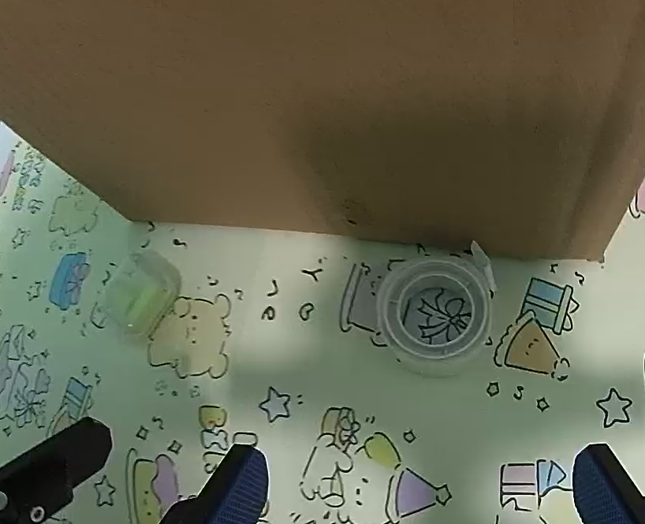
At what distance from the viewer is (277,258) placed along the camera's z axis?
0.662 ft

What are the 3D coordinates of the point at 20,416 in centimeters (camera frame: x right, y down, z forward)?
(-17.5, 7.8, 22.5)

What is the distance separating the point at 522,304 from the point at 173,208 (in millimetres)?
151

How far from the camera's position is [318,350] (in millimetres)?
181

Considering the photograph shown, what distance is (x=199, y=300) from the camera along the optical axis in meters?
0.208

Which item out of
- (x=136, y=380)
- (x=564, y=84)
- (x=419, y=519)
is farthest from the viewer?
(x=136, y=380)

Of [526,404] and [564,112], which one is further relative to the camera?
[526,404]

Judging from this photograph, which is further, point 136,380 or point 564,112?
point 136,380

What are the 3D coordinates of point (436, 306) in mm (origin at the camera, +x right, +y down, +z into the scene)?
(41, 16, 173)

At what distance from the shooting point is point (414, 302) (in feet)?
0.578

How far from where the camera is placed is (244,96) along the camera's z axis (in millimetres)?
120

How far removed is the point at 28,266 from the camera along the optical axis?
0.856 ft

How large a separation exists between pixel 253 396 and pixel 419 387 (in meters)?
0.065

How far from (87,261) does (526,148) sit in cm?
22.4

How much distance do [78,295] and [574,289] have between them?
9.29 inches

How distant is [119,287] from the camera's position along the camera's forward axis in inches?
8.88

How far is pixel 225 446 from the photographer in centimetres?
18.0

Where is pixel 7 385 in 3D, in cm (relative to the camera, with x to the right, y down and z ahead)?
(-19.0, 6.4, 23.6)

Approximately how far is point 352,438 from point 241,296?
75 millimetres

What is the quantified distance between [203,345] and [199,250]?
1.74 inches

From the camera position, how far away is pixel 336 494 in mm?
159

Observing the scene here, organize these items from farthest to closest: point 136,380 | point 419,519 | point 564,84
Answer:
point 136,380 > point 419,519 > point 564,84

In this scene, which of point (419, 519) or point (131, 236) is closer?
point (419, 519)
